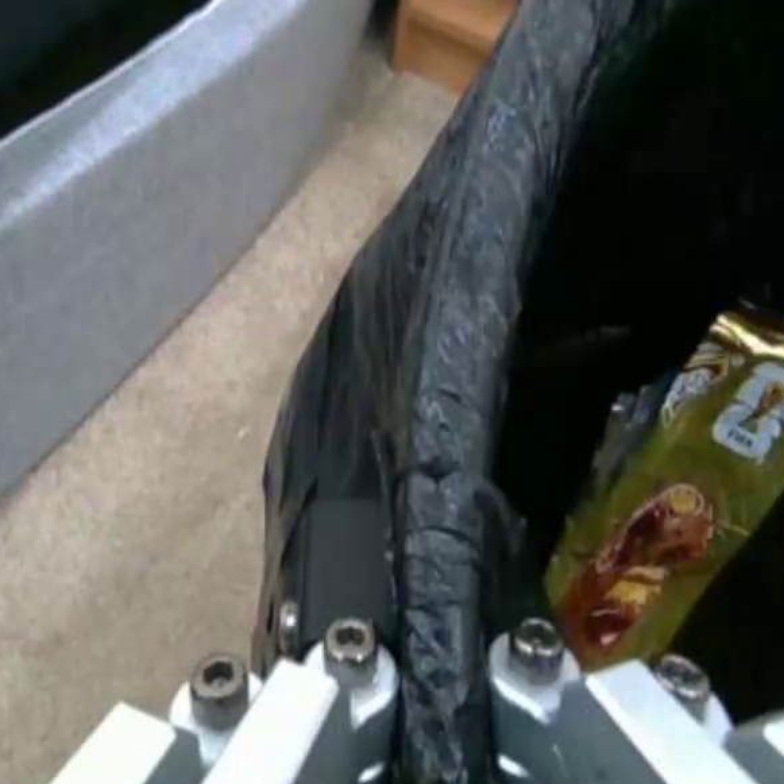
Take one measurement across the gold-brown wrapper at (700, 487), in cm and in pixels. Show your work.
Actual span ≈ 4.8 cm
Opposite edges: (642, 444), (754, 528)
Span in the image = sqrt((754 - 642)^2 + (528 - 444)^2) = 140 px
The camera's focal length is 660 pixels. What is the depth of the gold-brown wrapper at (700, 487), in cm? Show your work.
Depth = focal length * actual span / span in the image = 660 * 4.8 / 140 = 22.6 cm
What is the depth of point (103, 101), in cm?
45.5
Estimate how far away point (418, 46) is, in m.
0.850
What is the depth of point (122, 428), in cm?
55.5
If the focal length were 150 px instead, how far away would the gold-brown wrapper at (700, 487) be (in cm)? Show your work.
Depth = focal length * actual span / span in the image = 150 * 4.8 / 140 = 5.1 cm
